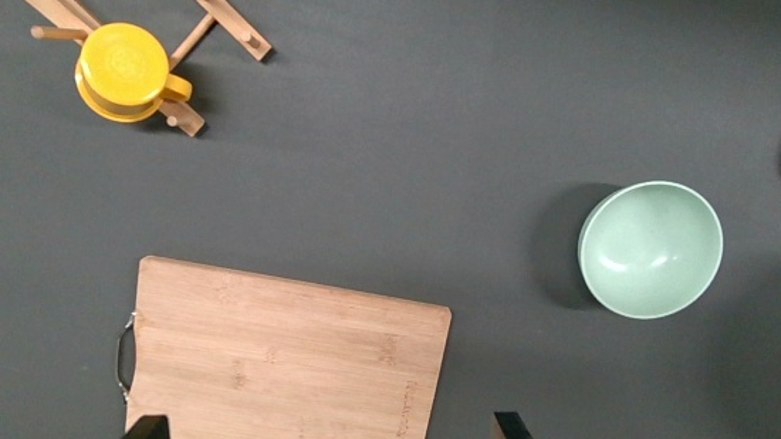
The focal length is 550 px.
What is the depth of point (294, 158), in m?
0.57
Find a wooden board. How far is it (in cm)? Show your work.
Pixel: (293, 384)
Endpoints: (137, 357), (430, 408)
Apparent size = √((430 − 137)² + (408 − 357)²) = 297 px
Actual size ≈ 32.7 cm
Depth = focal length × actual size / apparent size = 550 × 32.7 / 297 = 60.6 cm
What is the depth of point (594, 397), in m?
0.61
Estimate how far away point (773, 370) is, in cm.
60.2
